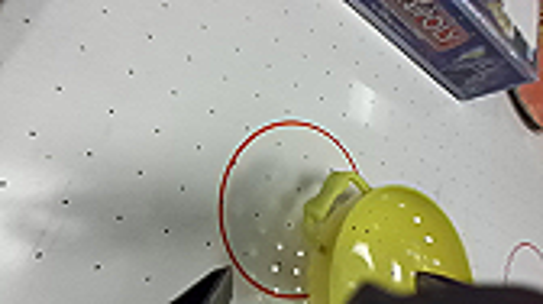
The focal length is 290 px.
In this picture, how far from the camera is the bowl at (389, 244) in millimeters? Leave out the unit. 225
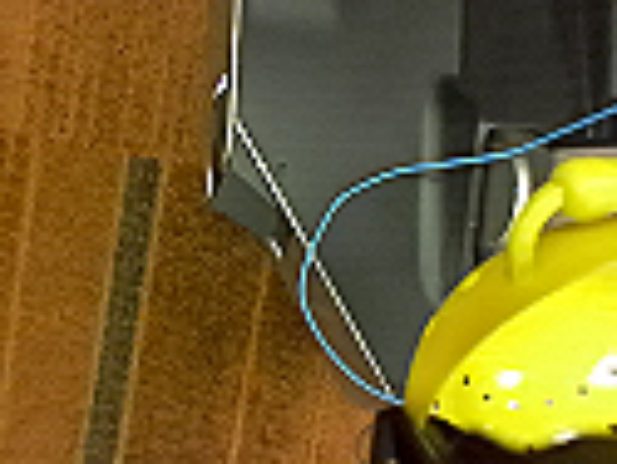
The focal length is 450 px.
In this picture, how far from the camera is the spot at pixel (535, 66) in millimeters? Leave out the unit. 505
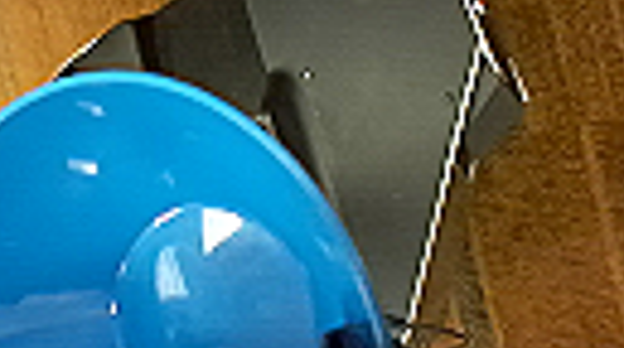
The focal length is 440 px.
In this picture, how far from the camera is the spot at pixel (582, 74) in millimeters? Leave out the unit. 630
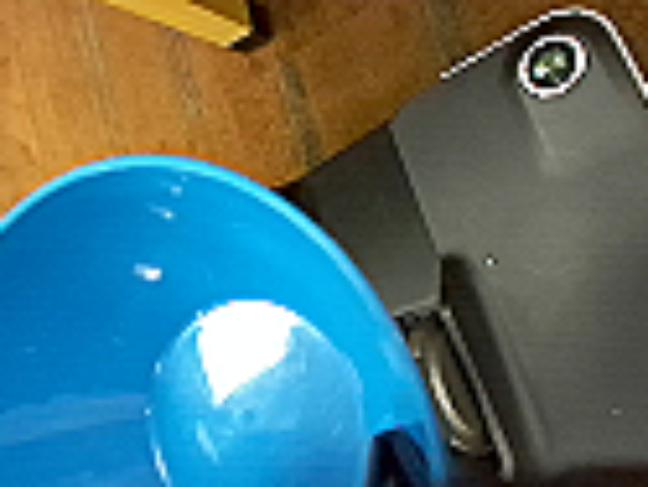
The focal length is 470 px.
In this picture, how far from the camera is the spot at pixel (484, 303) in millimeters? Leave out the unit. 461
